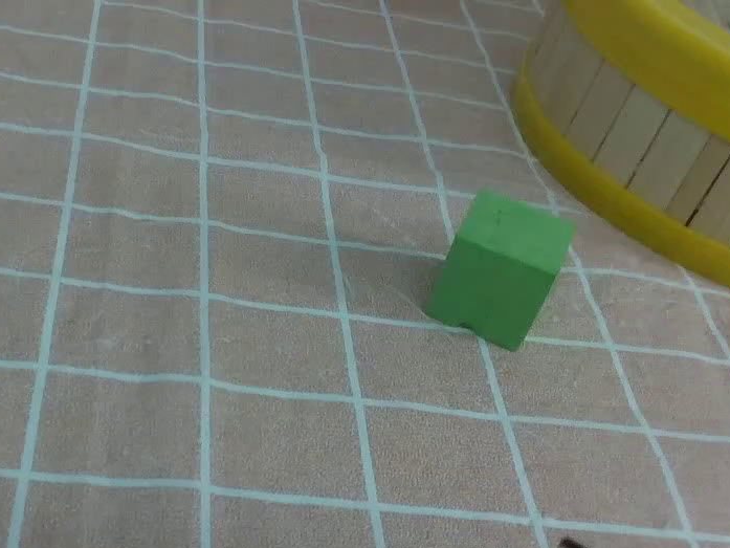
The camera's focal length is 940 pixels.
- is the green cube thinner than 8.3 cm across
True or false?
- True.
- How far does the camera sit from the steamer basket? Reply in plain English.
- Around 36.2 cm.
